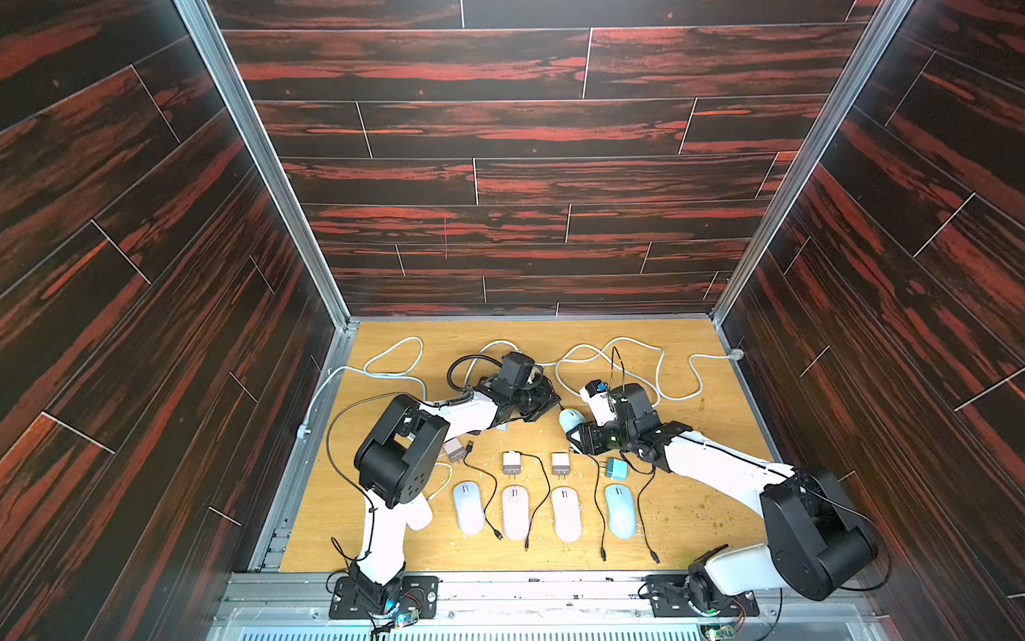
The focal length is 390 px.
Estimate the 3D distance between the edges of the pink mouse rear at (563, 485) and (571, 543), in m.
0.117
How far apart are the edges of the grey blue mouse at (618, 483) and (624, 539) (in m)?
0.111
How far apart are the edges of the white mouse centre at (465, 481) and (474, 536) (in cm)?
11.1
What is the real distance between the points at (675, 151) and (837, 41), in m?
0.308
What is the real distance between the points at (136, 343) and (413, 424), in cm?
42.6
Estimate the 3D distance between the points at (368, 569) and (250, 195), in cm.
79.1
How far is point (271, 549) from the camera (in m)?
0.835
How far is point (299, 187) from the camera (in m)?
0.921
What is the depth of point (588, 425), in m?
0.790
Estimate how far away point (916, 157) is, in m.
0.639
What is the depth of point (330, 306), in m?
1.194
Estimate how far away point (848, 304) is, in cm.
77.3
